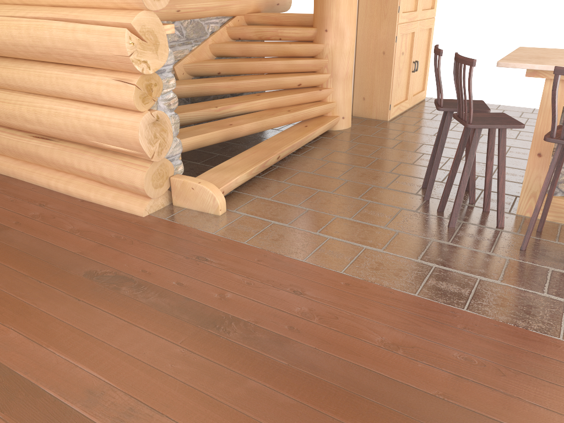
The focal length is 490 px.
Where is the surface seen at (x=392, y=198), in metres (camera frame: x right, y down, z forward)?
(1.03, -0.12, 4.51)

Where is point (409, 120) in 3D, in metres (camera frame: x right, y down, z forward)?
(1.87, -1.33, 7.15)

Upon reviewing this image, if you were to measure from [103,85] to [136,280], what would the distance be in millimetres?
1671

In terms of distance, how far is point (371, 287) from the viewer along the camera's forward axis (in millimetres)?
3183

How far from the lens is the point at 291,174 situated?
16.7ft

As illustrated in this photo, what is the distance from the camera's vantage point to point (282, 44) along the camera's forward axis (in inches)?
246

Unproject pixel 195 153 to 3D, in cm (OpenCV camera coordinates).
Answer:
(-101, -68, 574)

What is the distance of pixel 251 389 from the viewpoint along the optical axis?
2.38 meters

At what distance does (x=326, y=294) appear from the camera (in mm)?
3106

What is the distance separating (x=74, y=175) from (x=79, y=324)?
221 cm

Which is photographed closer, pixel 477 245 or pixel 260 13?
pixel 477 245

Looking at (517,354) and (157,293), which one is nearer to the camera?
(517,354)

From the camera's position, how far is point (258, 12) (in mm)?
6894

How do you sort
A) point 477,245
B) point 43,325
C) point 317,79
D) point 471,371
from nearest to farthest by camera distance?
point 471,371, point 43,325, point 477,245, point 317,79

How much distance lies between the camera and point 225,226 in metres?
4.00

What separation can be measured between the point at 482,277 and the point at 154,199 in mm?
2686

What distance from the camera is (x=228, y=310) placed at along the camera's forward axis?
2.96 metres

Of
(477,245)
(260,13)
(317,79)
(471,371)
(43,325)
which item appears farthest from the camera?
(260,13)

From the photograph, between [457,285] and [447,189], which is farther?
[447,189]

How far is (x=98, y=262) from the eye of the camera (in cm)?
347

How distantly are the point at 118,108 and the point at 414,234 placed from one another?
8.54 ft

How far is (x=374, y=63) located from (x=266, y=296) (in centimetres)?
486

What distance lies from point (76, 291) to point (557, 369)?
9.26 ft
